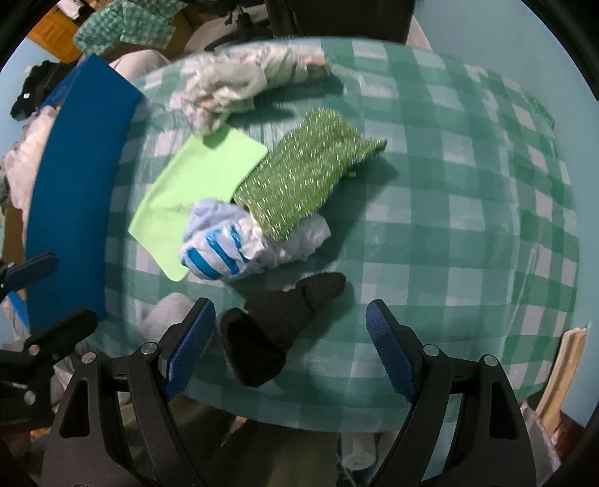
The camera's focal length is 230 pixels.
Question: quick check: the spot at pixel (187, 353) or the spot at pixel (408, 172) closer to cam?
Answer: spot at pixel (187, 353)

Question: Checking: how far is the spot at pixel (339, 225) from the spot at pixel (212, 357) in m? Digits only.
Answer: 0.152

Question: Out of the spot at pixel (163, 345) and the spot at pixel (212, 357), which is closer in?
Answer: spot at pixel (163, 345)

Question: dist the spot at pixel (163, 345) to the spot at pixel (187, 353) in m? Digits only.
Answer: 0.010

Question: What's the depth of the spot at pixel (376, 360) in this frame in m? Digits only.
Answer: 0.151

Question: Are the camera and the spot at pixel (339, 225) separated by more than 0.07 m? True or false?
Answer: True

